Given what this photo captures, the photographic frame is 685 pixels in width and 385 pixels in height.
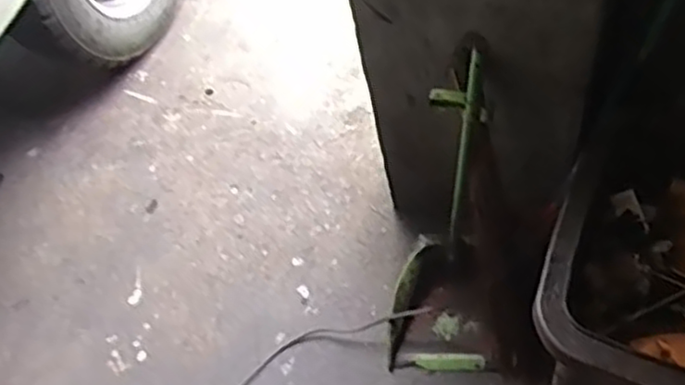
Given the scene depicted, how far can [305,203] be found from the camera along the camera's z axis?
193.8 cm

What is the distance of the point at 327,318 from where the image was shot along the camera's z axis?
5.424 feet

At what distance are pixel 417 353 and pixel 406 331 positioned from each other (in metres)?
0.062

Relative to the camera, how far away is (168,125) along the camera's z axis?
234.2 cm

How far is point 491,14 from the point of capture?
1.029m

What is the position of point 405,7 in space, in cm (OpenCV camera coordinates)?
(10.1, -27.4, 110.8)

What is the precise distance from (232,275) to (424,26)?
0.959 metres

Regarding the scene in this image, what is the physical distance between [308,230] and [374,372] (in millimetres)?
444

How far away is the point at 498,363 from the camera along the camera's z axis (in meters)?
1.439

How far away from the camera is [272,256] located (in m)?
1.845

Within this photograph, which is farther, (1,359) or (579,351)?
(1,359)

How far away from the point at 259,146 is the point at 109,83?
879mm

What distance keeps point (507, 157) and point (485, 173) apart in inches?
2.19

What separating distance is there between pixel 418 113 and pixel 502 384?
571mm

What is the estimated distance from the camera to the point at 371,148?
1.958 m

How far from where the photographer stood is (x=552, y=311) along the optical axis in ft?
2.861

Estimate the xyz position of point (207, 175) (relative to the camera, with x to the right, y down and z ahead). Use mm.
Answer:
(-340, -42, 2031)

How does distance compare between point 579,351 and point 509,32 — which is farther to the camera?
point 509,32

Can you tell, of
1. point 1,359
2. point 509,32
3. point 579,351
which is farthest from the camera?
point 1,359

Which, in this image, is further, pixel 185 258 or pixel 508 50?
pixel 185 258

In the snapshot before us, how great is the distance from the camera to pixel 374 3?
112.1cm

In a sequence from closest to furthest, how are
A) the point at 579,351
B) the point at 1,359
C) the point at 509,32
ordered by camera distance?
the point at 579,351 → the point at 509,32 → the point at 1,359

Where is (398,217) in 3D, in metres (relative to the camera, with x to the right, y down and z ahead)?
(0.137, 0.060, 1.696)
